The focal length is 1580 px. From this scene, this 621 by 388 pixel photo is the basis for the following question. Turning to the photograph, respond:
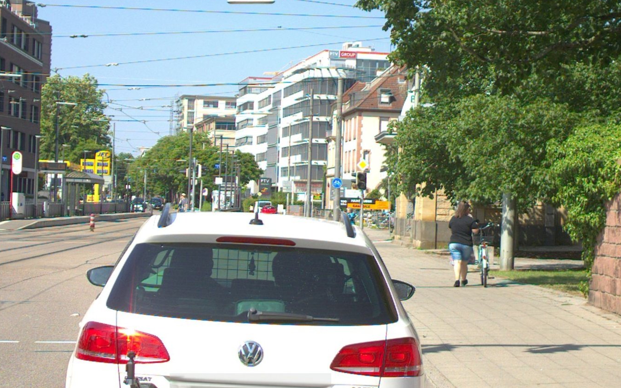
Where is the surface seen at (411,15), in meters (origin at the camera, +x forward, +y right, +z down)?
(27.47, 1.75, -3.08)

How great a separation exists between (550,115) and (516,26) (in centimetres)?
933

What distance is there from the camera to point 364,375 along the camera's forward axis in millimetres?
6765

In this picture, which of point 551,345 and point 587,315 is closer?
point 551,345

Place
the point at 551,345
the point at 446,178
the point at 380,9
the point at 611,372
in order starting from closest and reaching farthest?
the point at 611,372 < the point at 551,345 < the point at 380,9 < the point at 446,178

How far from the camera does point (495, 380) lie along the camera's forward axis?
46.2 ft

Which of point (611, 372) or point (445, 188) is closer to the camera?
point (611, 372)

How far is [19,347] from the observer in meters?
15.4

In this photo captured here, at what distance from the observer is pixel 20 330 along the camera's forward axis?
1753cm

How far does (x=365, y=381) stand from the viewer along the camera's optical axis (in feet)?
22.2

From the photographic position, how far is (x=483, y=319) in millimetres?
20266

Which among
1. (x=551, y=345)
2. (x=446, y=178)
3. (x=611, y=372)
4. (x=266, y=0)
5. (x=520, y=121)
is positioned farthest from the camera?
(x=266, y=0)

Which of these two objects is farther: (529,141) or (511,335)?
(529,141)

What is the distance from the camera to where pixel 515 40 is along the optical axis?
28.5 metres

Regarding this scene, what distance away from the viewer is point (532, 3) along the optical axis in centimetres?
2510

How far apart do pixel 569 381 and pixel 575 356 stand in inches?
91.3

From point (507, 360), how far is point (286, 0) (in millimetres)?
42359

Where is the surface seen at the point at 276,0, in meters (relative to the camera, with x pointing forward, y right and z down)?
(57.33, -1.24, -6.95)

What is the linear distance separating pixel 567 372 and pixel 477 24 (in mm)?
10972

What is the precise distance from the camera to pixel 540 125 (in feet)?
129

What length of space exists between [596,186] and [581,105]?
16.6m

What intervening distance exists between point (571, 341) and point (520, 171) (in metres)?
21.4

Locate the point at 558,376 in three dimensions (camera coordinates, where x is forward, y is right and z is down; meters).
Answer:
(14.34, 2.25, 1.64)
